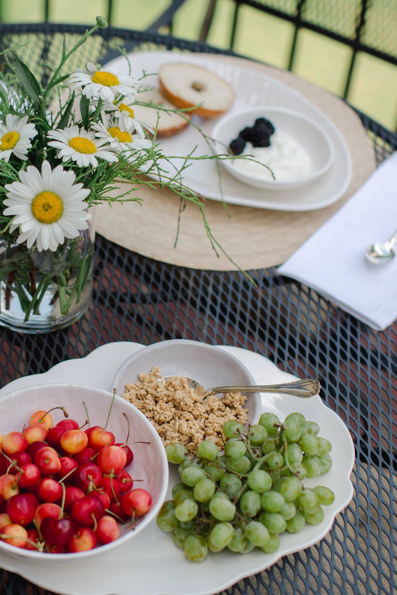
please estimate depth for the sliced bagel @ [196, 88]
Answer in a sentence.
In this image, the depth of the sliced bagel @ [196, 88] is roughly 107.3 centimetres.
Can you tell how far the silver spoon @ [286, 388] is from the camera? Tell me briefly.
The silver spoon @ [286, 388] sits 71.9 centimetres from the camera.
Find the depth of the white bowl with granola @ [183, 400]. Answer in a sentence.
From where the picture was taken, the white bowl with granola @ [183, 400] is about 70.2 centimetres away.
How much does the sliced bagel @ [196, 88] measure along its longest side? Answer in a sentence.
The span of the sliced bagel @ [196, 88] along its longest direction is 10.9 centimetres.
